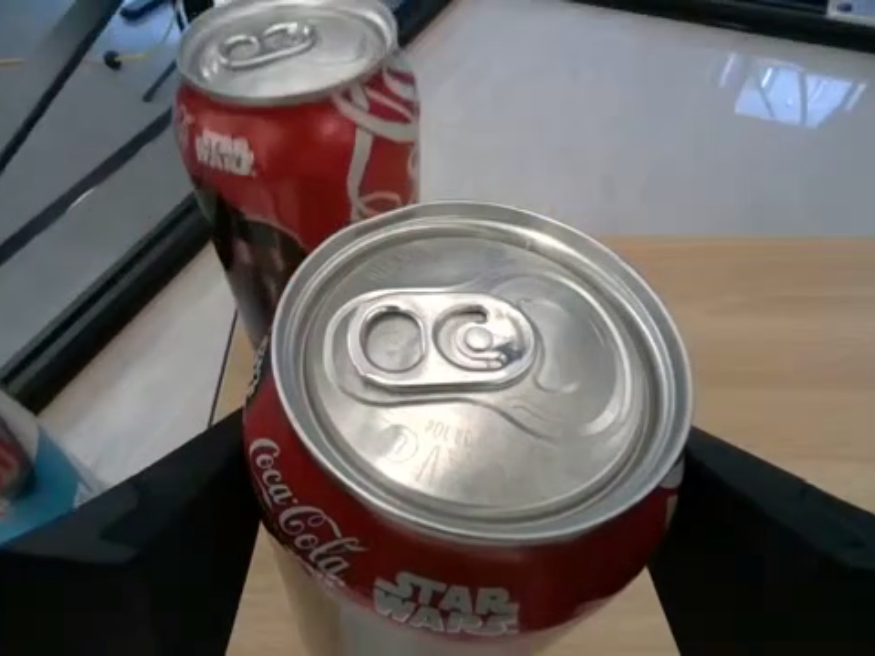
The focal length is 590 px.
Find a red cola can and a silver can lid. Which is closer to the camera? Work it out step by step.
Red cola can: at (471, 399), depth ≈ 7.8 cm
Silver can lid: at (272, 51), depth ≈ 13.9 cm
Depths: 7.8 < 13.9
Closer: red cola can
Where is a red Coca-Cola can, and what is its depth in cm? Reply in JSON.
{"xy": [296, 108], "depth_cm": 13.1}
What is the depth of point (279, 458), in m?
0.079
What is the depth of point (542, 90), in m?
0.419
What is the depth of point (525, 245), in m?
0.091
